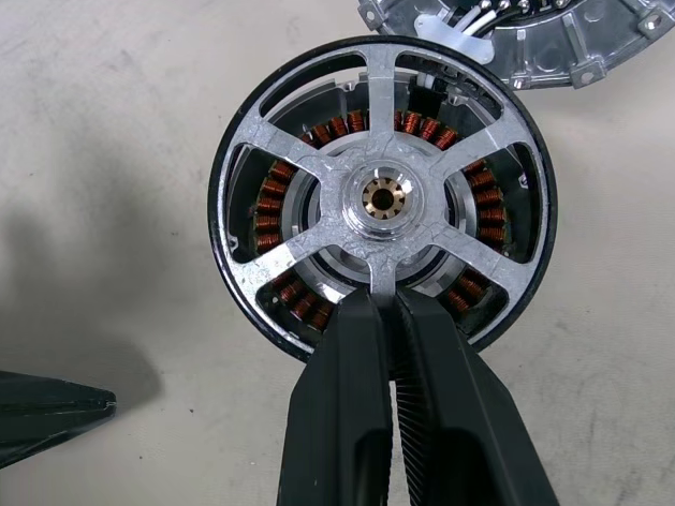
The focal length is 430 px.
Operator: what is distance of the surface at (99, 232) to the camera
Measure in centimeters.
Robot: About 16.0 cm.
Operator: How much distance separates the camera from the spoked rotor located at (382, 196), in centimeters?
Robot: About 9.3 cm from the camera.
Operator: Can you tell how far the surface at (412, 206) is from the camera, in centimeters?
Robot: I'd estimate 9.2 cm.
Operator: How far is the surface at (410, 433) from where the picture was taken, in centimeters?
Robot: Roughly 7.2 cm.
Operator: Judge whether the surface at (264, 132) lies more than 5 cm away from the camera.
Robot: yes
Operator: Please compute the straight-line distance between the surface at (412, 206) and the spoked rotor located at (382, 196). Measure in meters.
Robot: About 0.007 m, straight-line.
